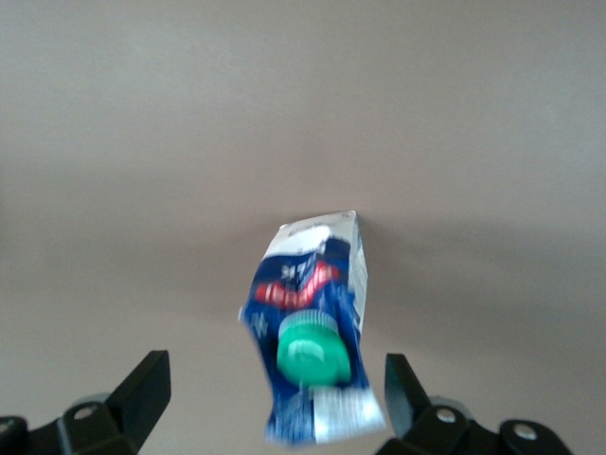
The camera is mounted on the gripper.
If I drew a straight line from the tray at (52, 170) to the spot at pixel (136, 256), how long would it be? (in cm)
not in this picture
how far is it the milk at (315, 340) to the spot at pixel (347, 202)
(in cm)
approximately 20.0 cm
